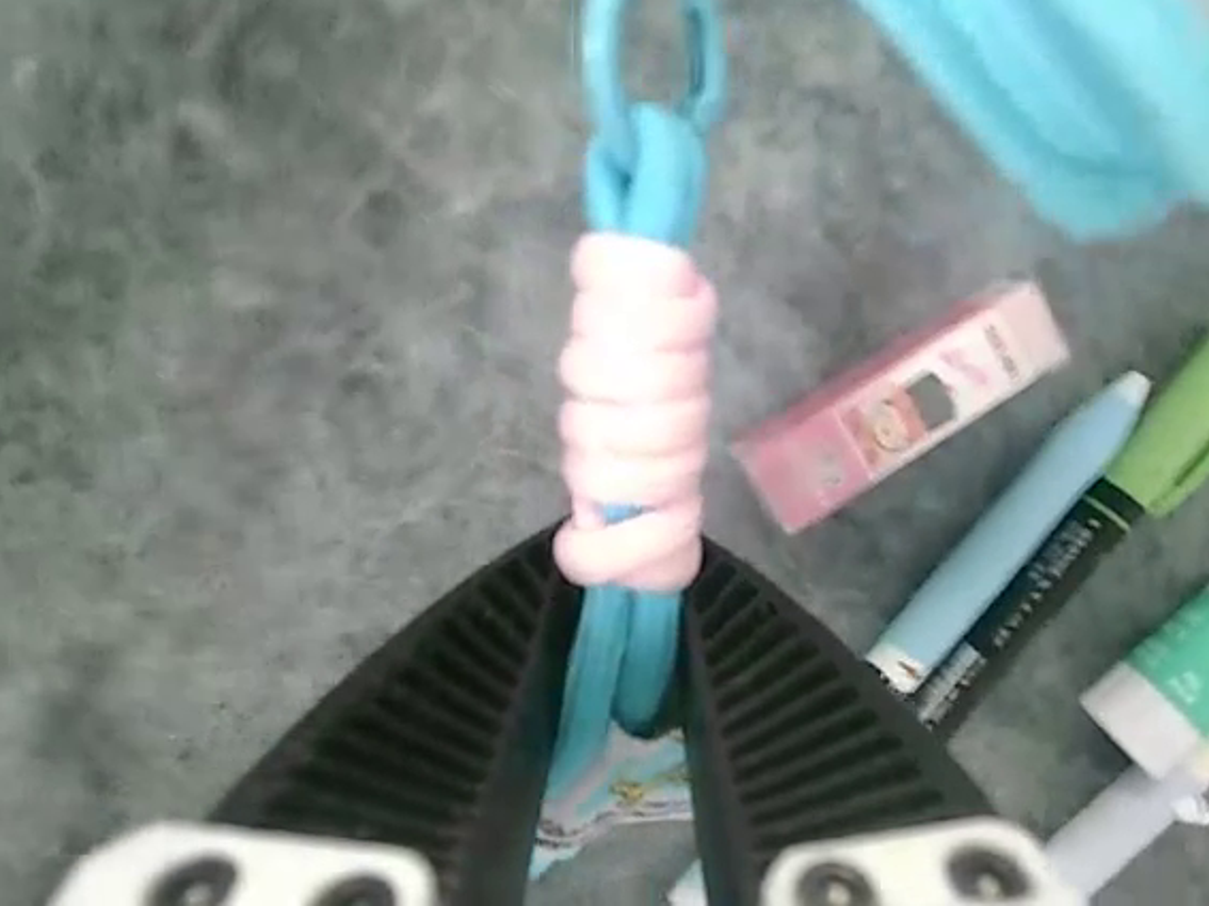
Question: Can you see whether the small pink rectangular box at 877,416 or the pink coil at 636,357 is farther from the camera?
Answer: the small pink rectangular box

